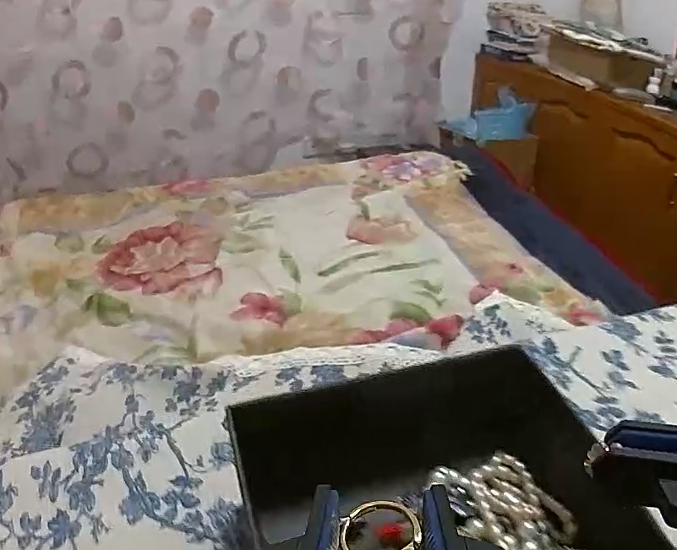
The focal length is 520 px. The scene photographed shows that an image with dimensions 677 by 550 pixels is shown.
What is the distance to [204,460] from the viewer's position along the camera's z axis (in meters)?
0.233

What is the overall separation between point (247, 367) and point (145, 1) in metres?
1.556

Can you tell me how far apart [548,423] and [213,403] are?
1.599 feet

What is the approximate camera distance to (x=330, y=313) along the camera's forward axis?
813 millimetres

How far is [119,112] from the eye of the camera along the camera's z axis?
1749mm

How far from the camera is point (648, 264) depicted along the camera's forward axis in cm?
140.3

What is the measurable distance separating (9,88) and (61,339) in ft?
4.406

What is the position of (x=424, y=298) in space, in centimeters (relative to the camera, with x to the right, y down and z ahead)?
(14.1, 3.8, 84.9)

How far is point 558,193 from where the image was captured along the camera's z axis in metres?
1.762

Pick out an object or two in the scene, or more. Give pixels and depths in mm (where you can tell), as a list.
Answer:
- floral bedspread (232, 271): 939 mm
- pearl strand (513, 499)
- gold ring (379, 541)
- black box (384, 402): 204 mm

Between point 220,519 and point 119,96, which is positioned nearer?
point 220,519

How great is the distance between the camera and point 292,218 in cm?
112.5

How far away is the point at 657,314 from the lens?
334 mm

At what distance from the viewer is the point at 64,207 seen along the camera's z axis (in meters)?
1.147

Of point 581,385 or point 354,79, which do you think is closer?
point 581,385

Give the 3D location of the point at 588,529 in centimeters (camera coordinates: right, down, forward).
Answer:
(9.9, 9.7, 16.9)

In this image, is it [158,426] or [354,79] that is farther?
[354,79]

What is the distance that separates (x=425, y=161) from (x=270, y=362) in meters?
0.883
